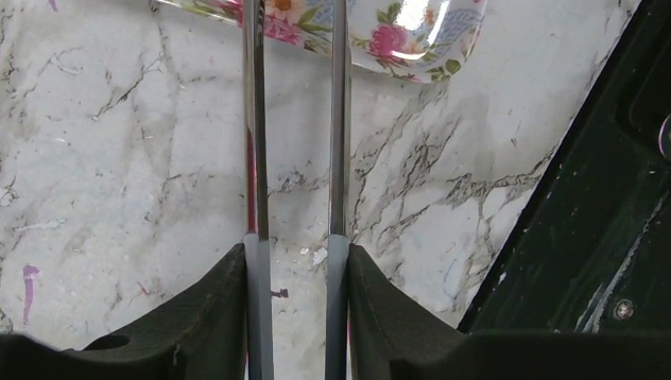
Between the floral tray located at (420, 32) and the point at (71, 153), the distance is 0.157 meters.
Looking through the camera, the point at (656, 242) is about 0.252 meters away.
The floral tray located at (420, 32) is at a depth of 0.205 meters.
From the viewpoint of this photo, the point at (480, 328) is 0.242 meters away.
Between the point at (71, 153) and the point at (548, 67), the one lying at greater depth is the point at (548, 67).
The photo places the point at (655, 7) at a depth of 0.230 meters.
